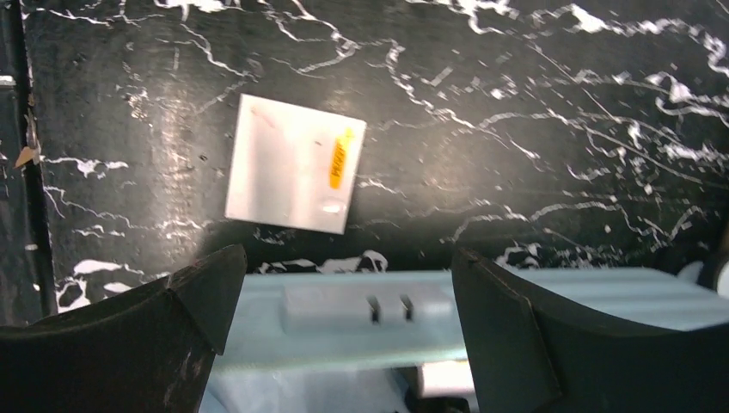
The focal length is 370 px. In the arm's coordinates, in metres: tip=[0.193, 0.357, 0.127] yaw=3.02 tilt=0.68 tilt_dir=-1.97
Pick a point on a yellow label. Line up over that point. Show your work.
Yellow label: at (345, 138)
Where the gripper would land: (317, 203)
Error right in the picture ≈ 0.019 m
Error up in the picture ≈ 0.042 m
Picture right, in the arm's axes = (cos(yaw), sin(yaw)) = (cos(3.02), sin(3.02)) = (-0.993, 0.121)
Picture up, in the arm's axes = (-sin(yaw), cos(yaw)) = (-0.121, -0.993)
Move = error right * picture right + error up * picture up = 0.019 * (-0.993, 0.121) + 0.042 * (-0.121, -0.993) = (-0.024, -0.039) m
New position = tip + move = (0.193, 0.357) + (-0.024, -0.039) = (0.169, 0.318) m
Length of the move = sqrt((-0.024)^2 + (-0.039)^2) = 0.046 m
Lined up before the move (within 0.02 m)? 0.046 >= 0.02, so no
